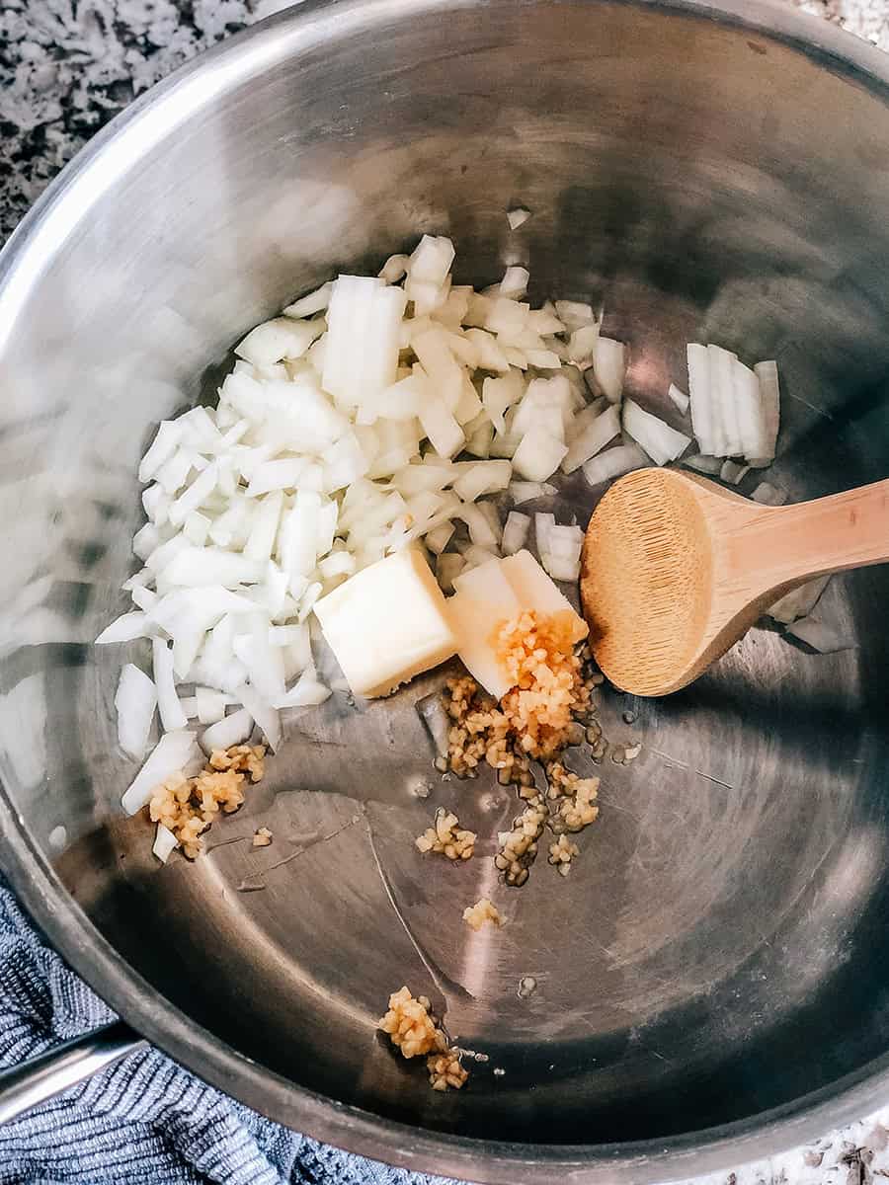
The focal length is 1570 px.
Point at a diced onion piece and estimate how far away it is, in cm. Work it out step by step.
Pixel: (362, 339)
Edges: (352, 407), (369, 278)
Span in the image = sqrt((369 - 352)^2 + (407 - 278)^2) = 130 px
Physical span: about 3.2 cm
Distance = focal length * physical span / span in the image = 1570 * 3.2 / 130 = 38.6 cm
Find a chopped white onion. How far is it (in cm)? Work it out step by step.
Pixel: (768, 410)
Edges: (763, 468), (769, 360)
Span in the image = sqrt((769 - 763)^2 + (468 - 360)^2) = 108 px
Physical span: about 2.8 cm
Distance = focal length * physical span / span in the image = 1570 * 2.8 / 108 = 40.7 cm
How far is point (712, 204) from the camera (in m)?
0.379
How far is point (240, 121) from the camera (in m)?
0.340
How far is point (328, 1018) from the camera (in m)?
0.372
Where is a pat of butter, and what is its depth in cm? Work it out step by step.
Pixel: (386, 623)
Edges: (352, 689), (422, 556)
Span in the image = sqrt((422 - 352)^2 + (689 - 556)^2) = 150 px
Physical span: about 3.7 cm
Distance = focal length * physical span / span in the image = 1570 * 3.7 / 150 = 38.7 cm
